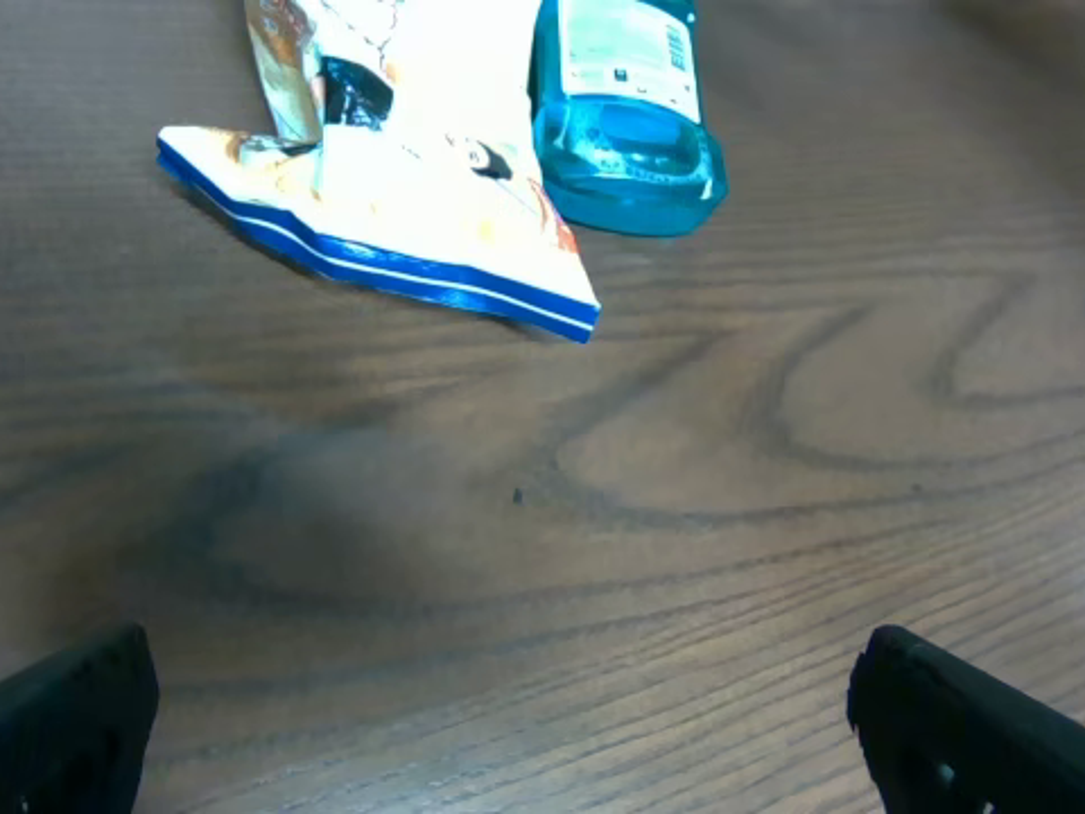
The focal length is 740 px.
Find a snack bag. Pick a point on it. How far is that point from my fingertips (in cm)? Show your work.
Where the fingertips would meet: pixel (494, 669), depth ≈ 9.5 cm
Snack bag: pixel (387, 193), depth ≈ 21.6 cm
Ahead = object depth - fingertip depth = 21.6 - 9.5 = 12.1 cm
Right of the fingertips ≈ -3.3 cm
Down from the fingertips ≈ -9.7 cm
Distance = √(ahead² + right² + down²) = √(12.1² + (-3.3)² + (-9.7)²) = 15.9 cm
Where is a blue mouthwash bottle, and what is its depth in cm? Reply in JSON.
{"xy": [627, 150], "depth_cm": 26.7}
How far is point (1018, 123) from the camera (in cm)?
41.5
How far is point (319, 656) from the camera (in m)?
0.203
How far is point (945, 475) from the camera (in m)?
0.297
